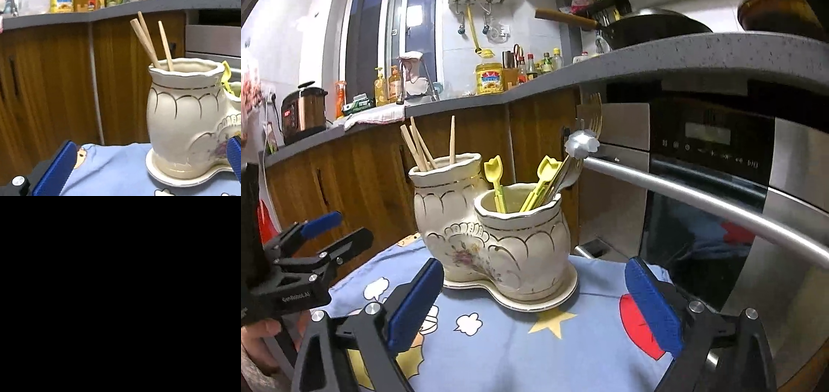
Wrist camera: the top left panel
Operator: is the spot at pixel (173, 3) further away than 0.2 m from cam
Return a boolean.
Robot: True
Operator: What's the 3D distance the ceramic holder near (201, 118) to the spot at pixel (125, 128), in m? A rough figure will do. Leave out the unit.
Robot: 0.65
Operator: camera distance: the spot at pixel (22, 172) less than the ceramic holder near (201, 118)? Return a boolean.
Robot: False
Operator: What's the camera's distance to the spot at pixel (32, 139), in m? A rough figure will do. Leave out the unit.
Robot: 0.73
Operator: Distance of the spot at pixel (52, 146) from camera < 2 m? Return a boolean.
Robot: True
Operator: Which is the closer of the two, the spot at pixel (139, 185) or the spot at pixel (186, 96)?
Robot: spot at pixel (186, 96)
